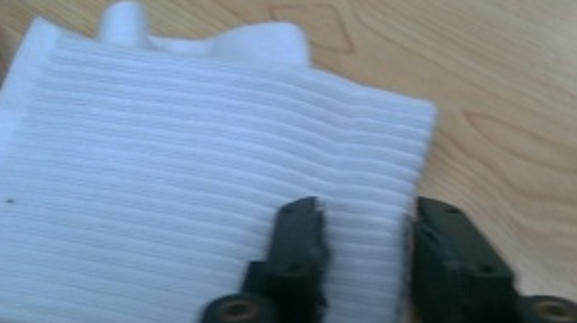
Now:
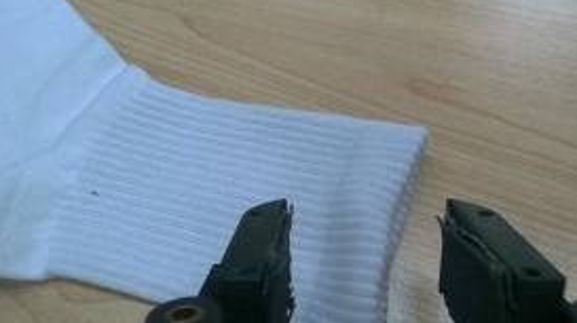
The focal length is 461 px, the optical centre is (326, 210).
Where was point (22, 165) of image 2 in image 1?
out of view
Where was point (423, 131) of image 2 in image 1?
moved
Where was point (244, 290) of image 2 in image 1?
on the gripper
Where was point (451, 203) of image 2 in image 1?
on the gripper
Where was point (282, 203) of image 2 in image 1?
on the gripper
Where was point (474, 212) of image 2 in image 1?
on the gripper
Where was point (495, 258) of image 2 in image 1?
on the gripper
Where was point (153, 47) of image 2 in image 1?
out of view
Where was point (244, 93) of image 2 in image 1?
out of view
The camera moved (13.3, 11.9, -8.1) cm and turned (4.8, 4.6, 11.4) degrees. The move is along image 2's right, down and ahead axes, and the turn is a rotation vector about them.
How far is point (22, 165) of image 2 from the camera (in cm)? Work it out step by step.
Match in image 1: out of view, so can't triangulate
Estimated depth ≈ 15.6 cm
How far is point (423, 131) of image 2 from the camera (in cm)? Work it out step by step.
Match in image 1: it moved, so can't triangulate
Estimated depth ≈ 14.3 cm
